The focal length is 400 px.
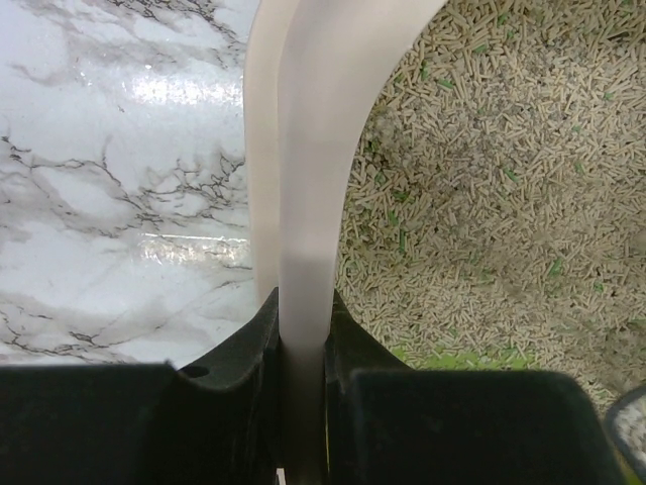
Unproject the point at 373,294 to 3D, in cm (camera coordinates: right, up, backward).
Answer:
(2.9, -2.8, -23.7)

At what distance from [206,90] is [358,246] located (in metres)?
0.119

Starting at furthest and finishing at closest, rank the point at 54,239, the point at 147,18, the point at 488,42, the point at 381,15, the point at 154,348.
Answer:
the point at 154,348 → the point at 54,239 → the point at 147,18 → the point at 488,42 → the point at 381,15

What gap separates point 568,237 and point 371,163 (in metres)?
0.115

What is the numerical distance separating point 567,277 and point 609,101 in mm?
93

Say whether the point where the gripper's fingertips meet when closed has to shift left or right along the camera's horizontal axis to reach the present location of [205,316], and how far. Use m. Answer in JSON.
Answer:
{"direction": "left", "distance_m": 0.069}

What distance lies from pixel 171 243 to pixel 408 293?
0.473ft

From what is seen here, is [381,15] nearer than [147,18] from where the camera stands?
Yes

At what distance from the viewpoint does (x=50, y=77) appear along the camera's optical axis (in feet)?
0.680

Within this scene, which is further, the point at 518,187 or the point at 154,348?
the point at 154,348

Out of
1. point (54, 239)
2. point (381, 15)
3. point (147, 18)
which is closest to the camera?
point (381, 15)

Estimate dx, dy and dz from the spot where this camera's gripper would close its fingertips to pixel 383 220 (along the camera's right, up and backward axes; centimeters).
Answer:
(3.8, 3.3, -6.8)

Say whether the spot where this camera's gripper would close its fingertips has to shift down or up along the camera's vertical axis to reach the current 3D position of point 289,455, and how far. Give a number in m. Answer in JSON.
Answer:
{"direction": "down", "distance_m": 0.037}

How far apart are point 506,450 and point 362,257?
199 mm

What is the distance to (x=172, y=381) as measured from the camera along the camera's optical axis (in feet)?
0.122

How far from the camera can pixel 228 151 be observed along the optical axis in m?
0.222

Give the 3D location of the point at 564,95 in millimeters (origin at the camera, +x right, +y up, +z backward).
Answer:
(117, 74, -191)

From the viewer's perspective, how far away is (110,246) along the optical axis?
9.18 inches

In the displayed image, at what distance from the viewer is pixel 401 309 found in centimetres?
24.0

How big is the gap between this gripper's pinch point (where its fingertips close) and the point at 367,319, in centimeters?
10.4

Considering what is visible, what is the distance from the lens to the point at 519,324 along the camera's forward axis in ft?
0.768

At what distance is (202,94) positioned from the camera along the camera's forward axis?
213 millimetres

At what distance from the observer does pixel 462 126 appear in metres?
0.193

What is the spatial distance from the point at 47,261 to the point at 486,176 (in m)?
0.255

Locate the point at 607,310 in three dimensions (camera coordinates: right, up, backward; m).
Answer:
(0.165, -0.037, -0.230)

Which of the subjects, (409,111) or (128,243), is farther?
(128,243)

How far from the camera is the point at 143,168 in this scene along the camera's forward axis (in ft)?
0.728
